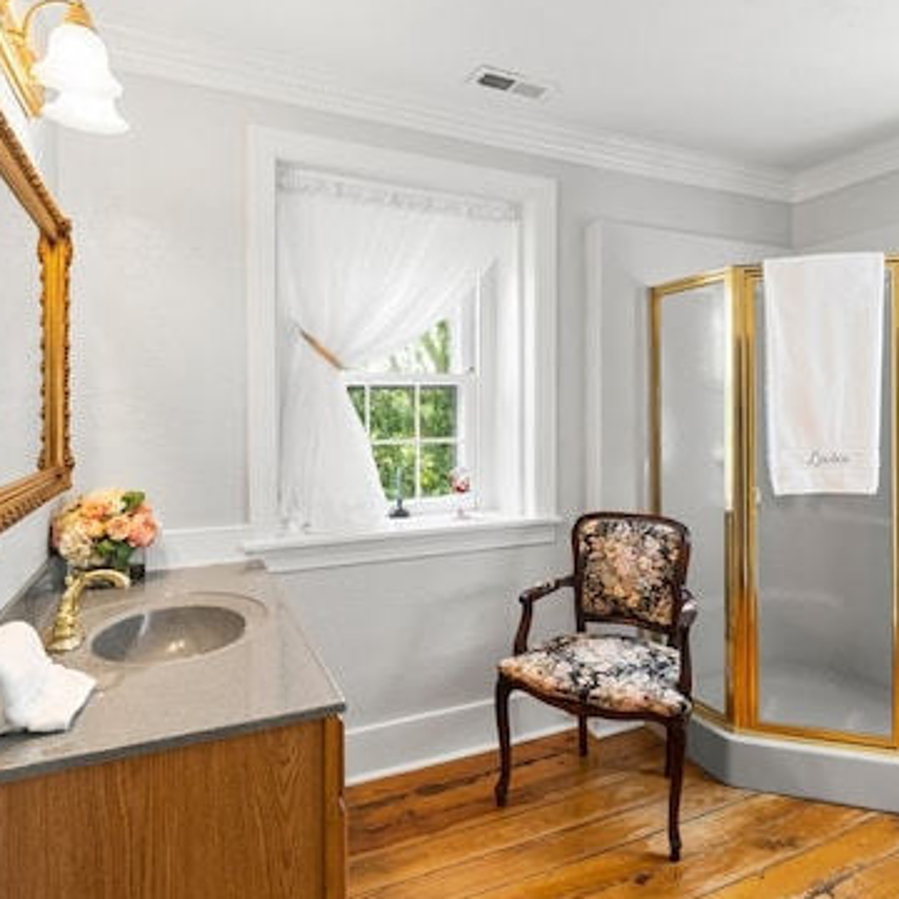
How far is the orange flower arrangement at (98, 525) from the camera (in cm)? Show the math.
Edges: (50, 529), (159, 529)
Actual size: about 28.8 cm
Size in pixels = 159 - 50 = 109 px
Focal length: about 700 px
Depth = focal length * actual size / size in pixels = 700 * 28.8 / 109 = 185.0 cm
